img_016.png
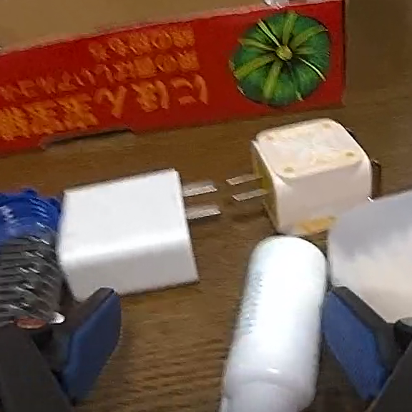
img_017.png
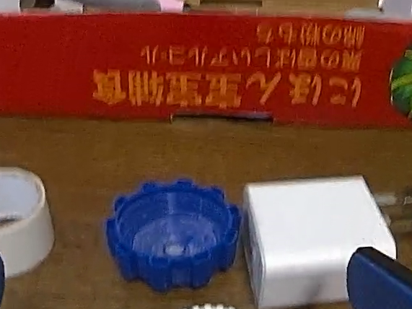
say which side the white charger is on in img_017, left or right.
right
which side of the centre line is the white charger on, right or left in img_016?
left
